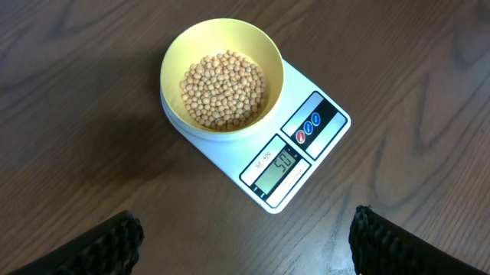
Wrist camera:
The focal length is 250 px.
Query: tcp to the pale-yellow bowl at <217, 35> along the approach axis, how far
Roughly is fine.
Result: 0.22 m
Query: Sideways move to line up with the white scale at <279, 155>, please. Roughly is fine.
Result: 0.04 m right
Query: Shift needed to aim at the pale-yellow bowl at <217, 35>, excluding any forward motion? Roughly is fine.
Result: 0.03 m left, 0.05 m up
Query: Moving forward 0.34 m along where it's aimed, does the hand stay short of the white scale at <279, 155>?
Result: no
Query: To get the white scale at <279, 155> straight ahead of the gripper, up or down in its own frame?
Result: down
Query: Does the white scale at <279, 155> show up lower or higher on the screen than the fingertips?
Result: higher
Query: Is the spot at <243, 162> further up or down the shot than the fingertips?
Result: up
